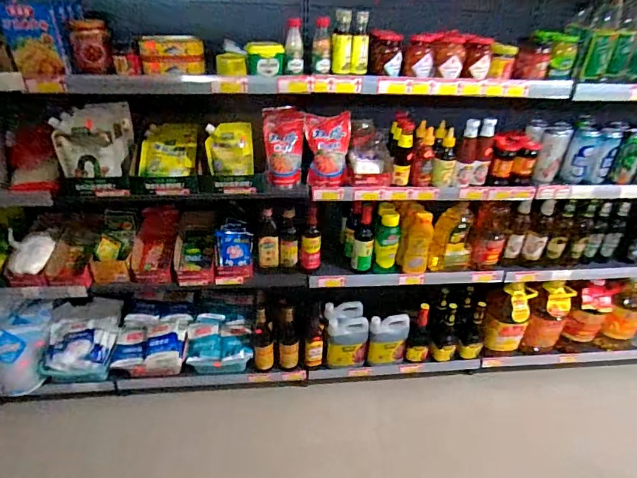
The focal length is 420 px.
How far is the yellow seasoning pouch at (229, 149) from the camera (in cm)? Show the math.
Endpoints: (229, 122), (229, 176)
Physical span: about 14.5 cm
Apparent span = 176 - 122 = 54 px
Depth = focal length * physical span / apparent span = 420 * 14.5 / 54 = 112.8 cm
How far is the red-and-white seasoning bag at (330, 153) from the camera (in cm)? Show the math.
Endpoints: (327, 116), (330, 187)
Physical span: about 19.2 cm
Apparent span = sqrt((330 - 327)^2 + (187 - 116)^2) = 71 px
Depth = focal length * physical span / apparent span = 420 * 19.2 / 71 = 113.6 cm
